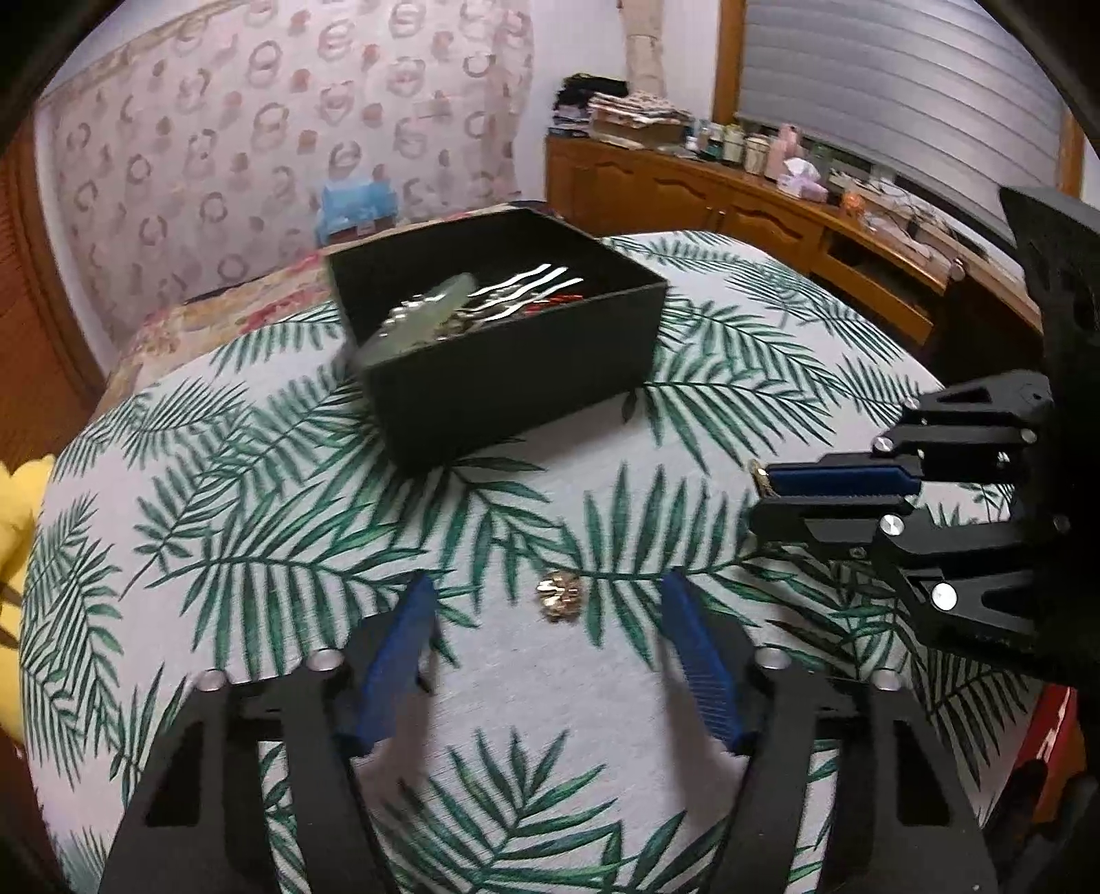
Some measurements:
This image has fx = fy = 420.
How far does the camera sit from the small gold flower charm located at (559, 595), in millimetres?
Estimated at 133 mm.
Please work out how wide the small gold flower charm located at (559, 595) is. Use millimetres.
About 14 mm, judging by the image.
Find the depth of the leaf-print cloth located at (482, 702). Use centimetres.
Looks like 11.2 cm.
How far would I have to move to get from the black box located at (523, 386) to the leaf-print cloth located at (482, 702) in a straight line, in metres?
About 0.113 m.
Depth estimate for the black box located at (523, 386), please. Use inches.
Its depth is about 6.3 in.
